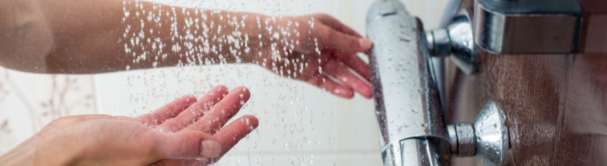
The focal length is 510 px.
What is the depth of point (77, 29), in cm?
60.5
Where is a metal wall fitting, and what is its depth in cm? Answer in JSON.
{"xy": [455, 43], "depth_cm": 57.6}
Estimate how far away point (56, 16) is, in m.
0.585
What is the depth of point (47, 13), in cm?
57.7
